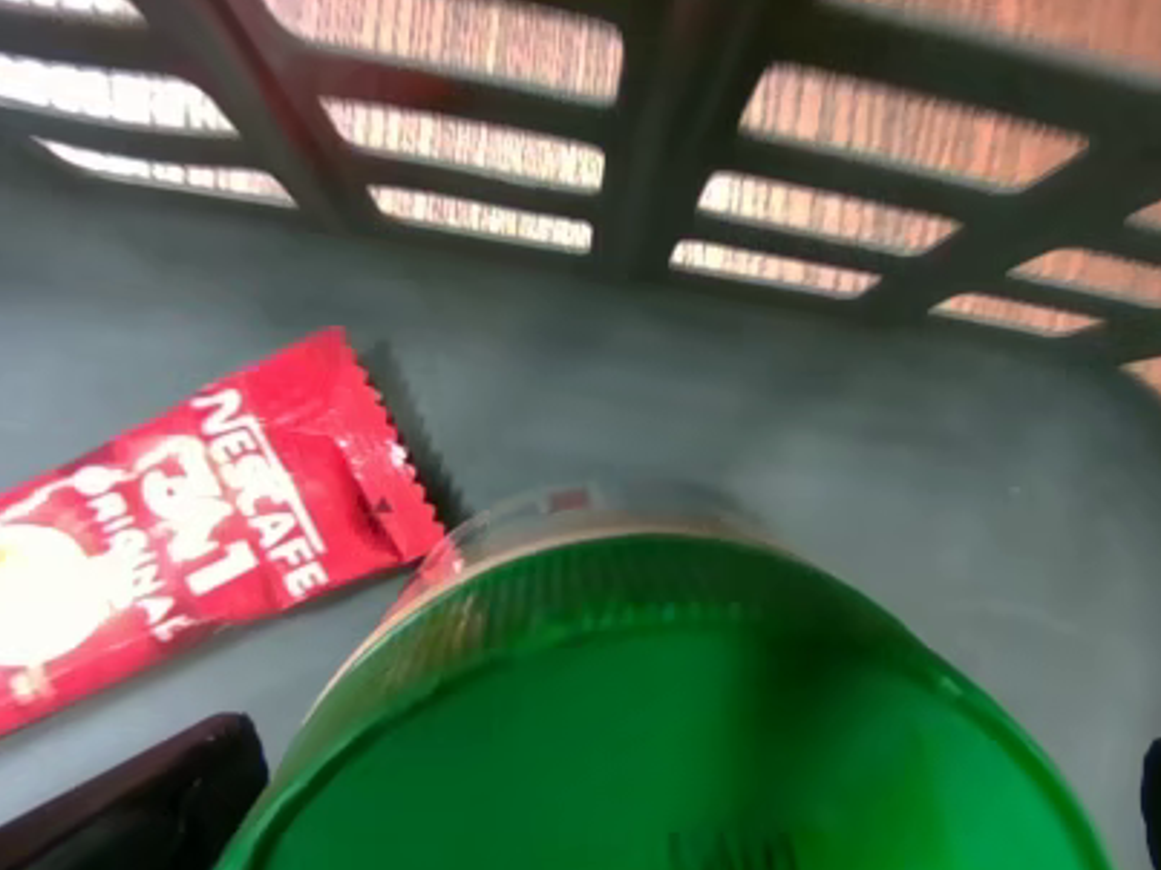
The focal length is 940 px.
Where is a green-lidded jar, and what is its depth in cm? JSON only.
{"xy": [640, 747], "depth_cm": 5.6}
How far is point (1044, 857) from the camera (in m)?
0.06
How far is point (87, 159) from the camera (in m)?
0.11
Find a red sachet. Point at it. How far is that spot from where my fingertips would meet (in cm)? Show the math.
Where the fingertips would meet: at (714, 762), depth ≈ 9.5 cm
Red sachet: at (249, 502), depth ≈ 12.4 cm
Ahead = object depth - fingertip depth = 12.4 - 9.5 = 2.9 cm
Right of the fingertips ≈ -6.2 cm
Down from the fingertips ≈ -2.4 cm
Distance = √(ahead² + right² + down²) = √(2.9² + (-6.2)² + (-2.4)²) = 7.3 cm
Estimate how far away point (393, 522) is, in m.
0.13
